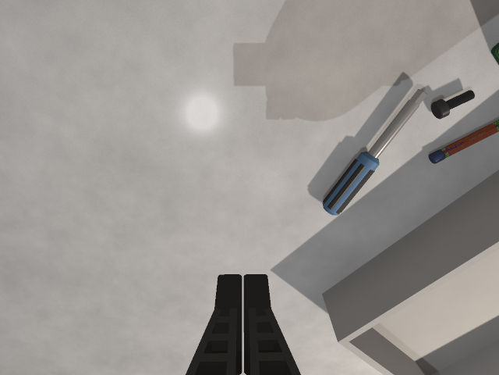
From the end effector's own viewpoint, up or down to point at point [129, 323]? Go down to aim at point [129, 323].
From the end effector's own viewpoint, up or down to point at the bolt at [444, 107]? Go up to aim at the bolt at [444, 107].
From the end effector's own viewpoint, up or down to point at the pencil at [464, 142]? Go up to aim at the pencil at [464, 142].
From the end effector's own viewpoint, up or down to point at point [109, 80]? Go up to aim at point [109, 80].
